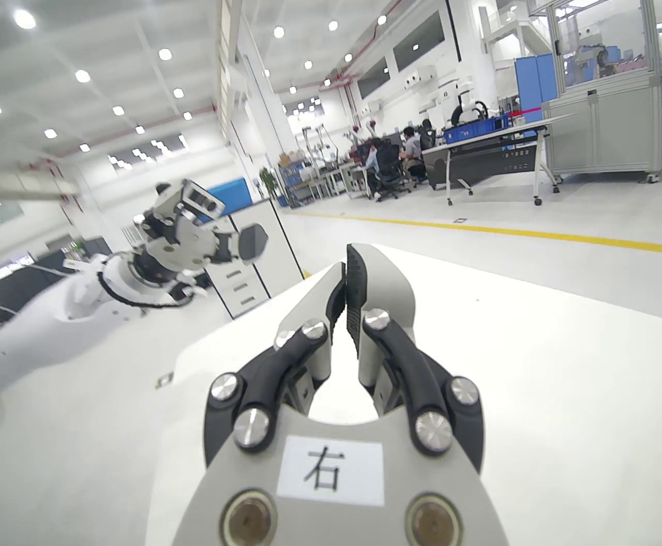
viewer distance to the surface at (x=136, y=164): 6.00 metres
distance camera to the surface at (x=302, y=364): 0.09 metres
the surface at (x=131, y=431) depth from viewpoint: 1.51 metres
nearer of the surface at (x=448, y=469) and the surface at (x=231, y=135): the surface at (x=448, y=469)
